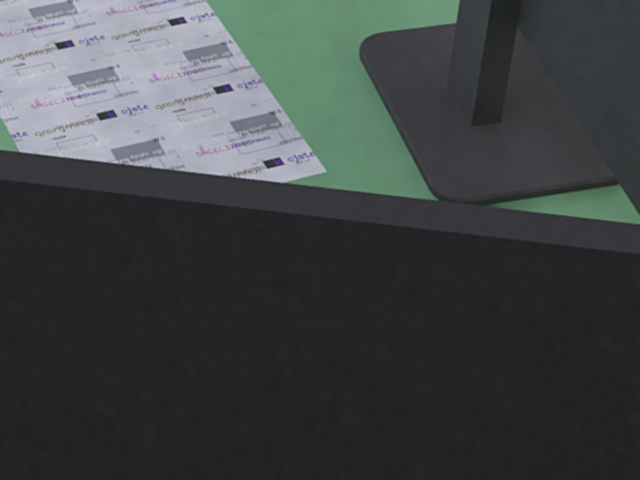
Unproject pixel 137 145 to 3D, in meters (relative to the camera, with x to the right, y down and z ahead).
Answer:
(-0.140, -0.073, 1.388)

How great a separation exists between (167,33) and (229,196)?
727 millimetres

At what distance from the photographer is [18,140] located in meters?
1.383

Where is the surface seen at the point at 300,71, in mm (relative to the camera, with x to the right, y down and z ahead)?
(-16, -137, 1474)

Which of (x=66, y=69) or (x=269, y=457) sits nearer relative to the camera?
(x=269, y=457)

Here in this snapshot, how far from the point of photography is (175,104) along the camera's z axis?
1.430 m

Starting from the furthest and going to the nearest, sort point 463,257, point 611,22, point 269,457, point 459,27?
point 459,27, point 611,22, point 269,457, point 463,257

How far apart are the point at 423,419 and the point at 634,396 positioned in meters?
0.101

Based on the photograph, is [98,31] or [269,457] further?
[98,31]

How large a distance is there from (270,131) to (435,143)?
129 millimetres

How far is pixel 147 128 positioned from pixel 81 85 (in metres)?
0.075

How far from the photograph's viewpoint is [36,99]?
142.2 cm

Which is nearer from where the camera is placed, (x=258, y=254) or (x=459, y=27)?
(x=258, y=254)

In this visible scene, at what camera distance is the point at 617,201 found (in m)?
1.380

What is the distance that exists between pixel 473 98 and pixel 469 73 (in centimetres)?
2.0

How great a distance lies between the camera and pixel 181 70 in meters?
1.463

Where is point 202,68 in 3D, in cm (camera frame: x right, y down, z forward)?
(-9.5, -13.9, 146.7)

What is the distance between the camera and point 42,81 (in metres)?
1.439

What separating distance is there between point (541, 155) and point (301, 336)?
60.0cm

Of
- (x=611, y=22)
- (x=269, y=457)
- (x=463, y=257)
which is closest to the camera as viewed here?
(x=463, y=257)

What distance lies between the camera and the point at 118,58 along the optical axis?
1.469m

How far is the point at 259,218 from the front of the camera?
79.2 centimetres

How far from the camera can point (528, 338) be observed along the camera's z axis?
82.5cm
